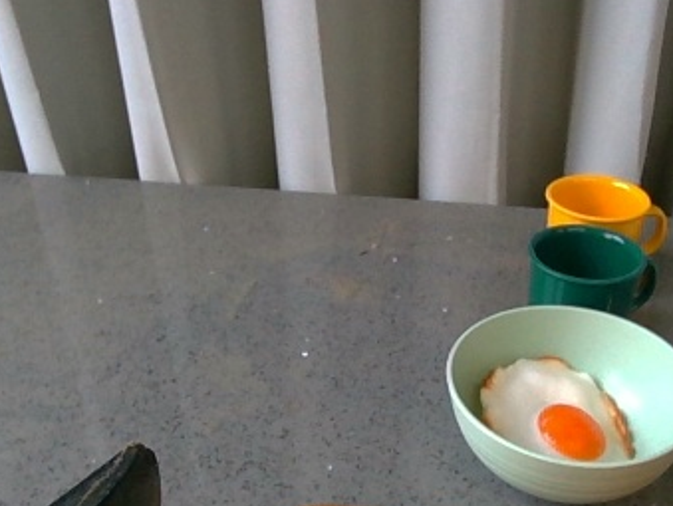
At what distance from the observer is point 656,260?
60.4 centimetres

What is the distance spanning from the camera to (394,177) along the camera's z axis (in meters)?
0.757

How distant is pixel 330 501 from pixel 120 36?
0.441 meters

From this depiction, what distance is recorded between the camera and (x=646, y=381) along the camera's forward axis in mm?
422

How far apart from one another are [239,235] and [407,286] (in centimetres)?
15.9

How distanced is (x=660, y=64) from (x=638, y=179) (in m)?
0.093

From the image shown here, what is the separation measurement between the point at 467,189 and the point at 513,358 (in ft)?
0.893

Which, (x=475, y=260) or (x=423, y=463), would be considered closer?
(x=423, y=463)

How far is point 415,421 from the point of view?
0.445m

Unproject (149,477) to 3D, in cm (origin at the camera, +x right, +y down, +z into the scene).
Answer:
(-2.3, 2.7, 9.7)

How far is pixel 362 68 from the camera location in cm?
67.7

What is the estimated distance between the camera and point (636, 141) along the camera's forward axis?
2.073 feet

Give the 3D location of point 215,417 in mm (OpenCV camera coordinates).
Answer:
(-69, 95, 456)

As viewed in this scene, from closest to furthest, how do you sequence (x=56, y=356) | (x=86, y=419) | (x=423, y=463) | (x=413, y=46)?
(x=423, y=463) → (x=86, y=419) → (x=56, y=356) → (x=413, y=46)

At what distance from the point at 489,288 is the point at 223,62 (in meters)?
0.314

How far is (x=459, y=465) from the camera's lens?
0.414 m

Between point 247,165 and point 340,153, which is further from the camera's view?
point 247,165

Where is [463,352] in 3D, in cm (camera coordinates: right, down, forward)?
(6.8, 5.3, 42.0)

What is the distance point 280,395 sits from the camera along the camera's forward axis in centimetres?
47.2

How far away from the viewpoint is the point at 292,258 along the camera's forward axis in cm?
61.7

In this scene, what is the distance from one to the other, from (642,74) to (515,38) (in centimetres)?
10.2

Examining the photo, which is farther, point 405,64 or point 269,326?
point 405,64

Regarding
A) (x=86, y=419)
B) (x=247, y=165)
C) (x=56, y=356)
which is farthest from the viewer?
(x=247, y=165)
